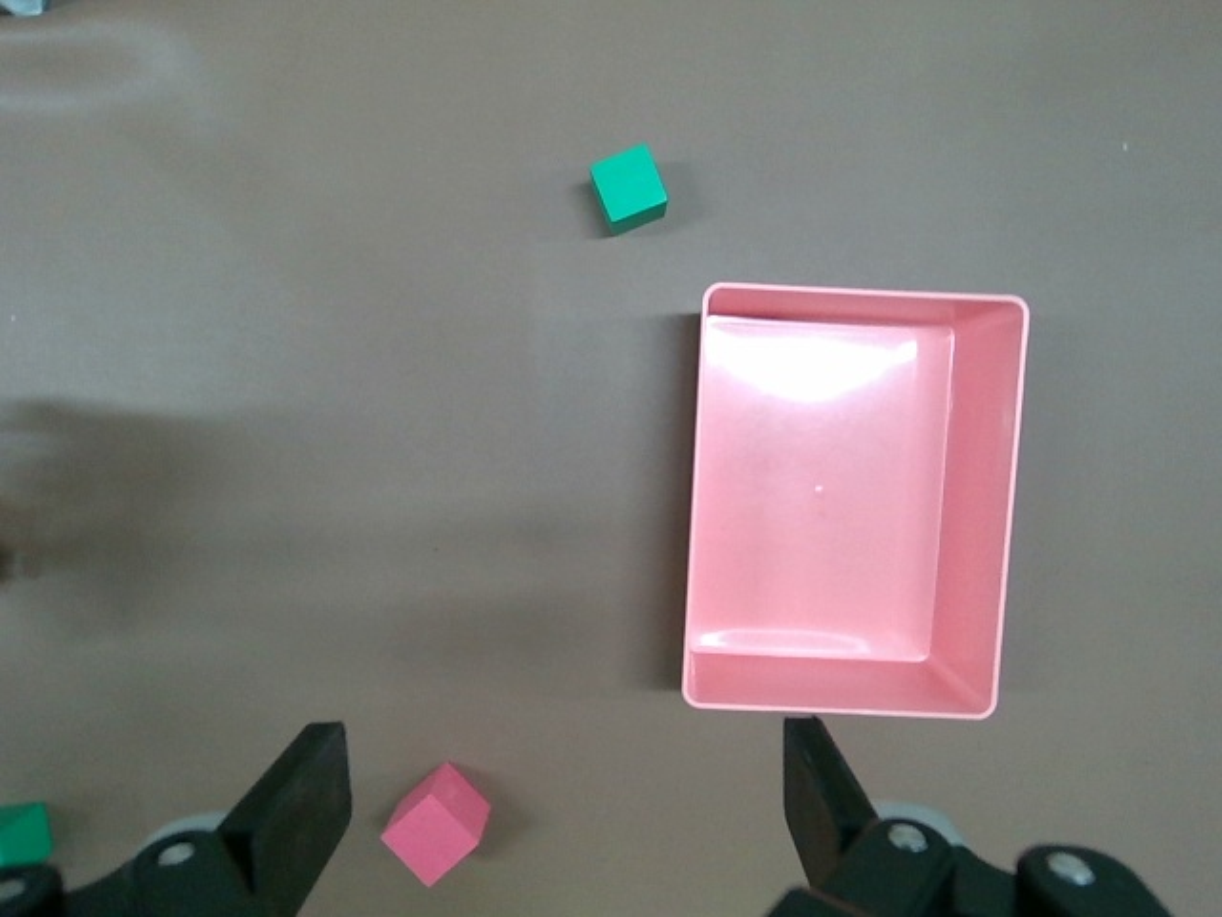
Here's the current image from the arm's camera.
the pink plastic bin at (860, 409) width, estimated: 25.0 cm
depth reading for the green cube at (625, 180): 58.2 cm
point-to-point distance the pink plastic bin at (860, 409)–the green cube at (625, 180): 27.6 cm
